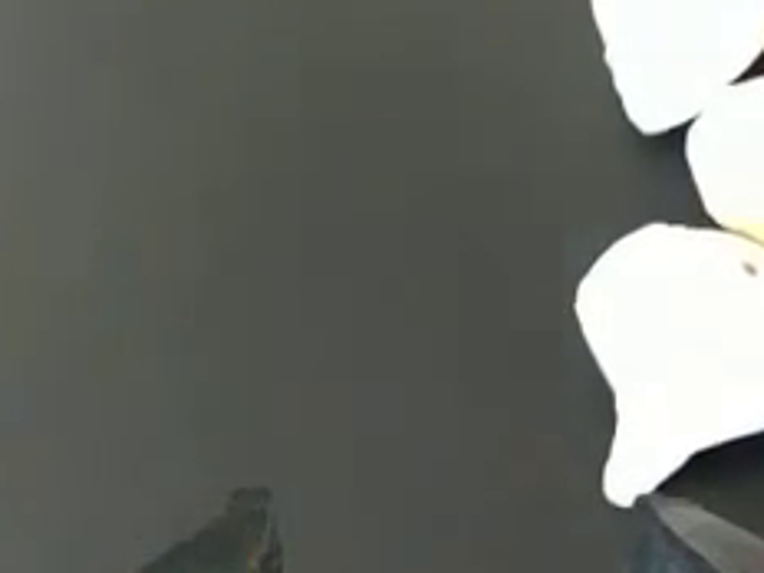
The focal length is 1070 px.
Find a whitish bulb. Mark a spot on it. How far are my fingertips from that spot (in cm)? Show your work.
Where the fingertips would meet: at (460, 543), depth ~ 11.0 cm
Whitish bulb: at (706, 321), depth ~ 13.9 cm
Forward = object depth - fingertip depth = 13.9 - 11.0 = 2.9 cm
Right of the fingertips ~ 3.5 cm
Down from the fingertips ~ -2.4 cm
Distance = sqrt(forward**2 + right**2 + down**2) = sqrt(2.9**2 + 3.5**2 + (-2.4)**2) = 5.1 cm
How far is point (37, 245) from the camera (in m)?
0.23
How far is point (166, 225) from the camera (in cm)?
21.7
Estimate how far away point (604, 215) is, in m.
0.18
